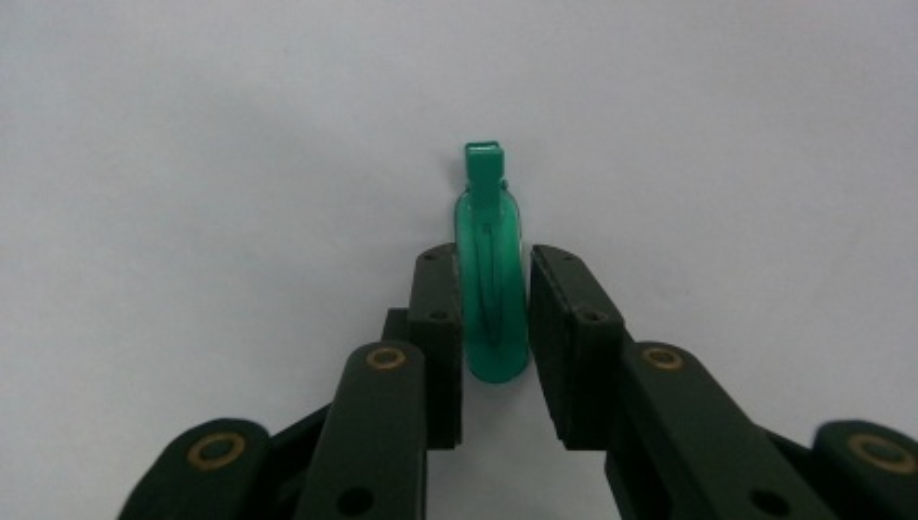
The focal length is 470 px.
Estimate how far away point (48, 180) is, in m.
0.109
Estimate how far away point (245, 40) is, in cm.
10.6
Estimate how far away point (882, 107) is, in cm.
10.7
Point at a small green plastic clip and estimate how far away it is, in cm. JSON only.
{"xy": [494, 341], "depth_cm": 9.2}
